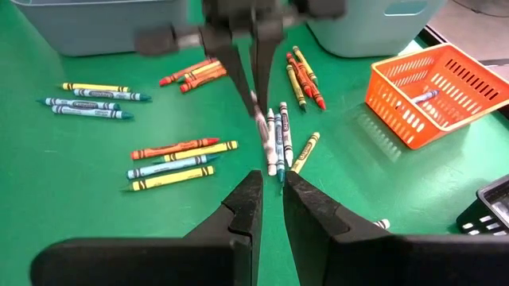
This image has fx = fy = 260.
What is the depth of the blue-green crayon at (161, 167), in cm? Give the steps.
True span ~ 9.3 cm
Edge pixels: (126, 175), (219, 155)
Apparent span = sqrt((219 - 126)**2 + (175 - 155)**2) = 95 px
Distance = focal length * true span / apparent span = 260 * 9.3 / 95 = 25.5 cm
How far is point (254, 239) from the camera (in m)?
0.06
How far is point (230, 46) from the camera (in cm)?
22.0
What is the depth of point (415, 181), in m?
0.29
